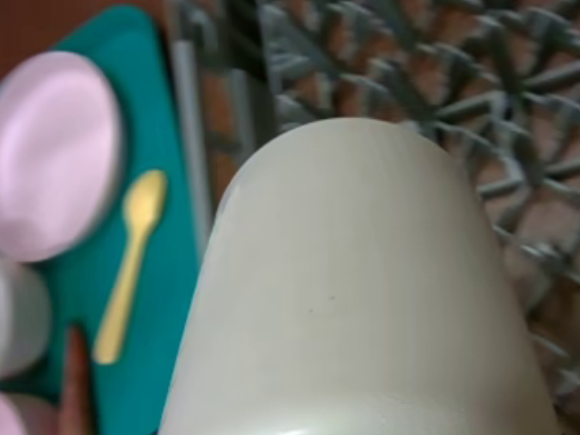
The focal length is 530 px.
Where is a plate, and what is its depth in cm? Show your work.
Location: (46, 147)
Opposite edges: (45, 53), (45, 259)
Span in pixels = 259 - 53 = 206 px
Real span ≈ 18.8 cm
Depth = focal length * real span / span in pixels = 530 * 18.8 / 206 = 48.4 cm
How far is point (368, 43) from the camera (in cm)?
35.3
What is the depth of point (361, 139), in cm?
11.0
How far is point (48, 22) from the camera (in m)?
0.506
